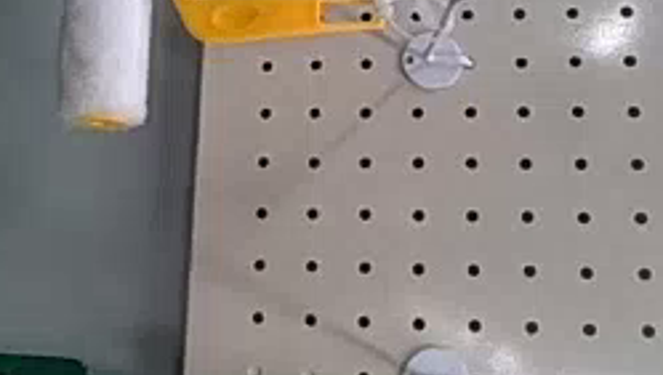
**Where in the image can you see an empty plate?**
No empty plate in view

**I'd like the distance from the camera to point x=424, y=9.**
33.5 cm

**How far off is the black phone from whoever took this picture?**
Black phone not visible

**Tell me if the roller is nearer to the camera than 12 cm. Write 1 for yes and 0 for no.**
0

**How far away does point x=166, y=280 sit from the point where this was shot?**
35.2 cm

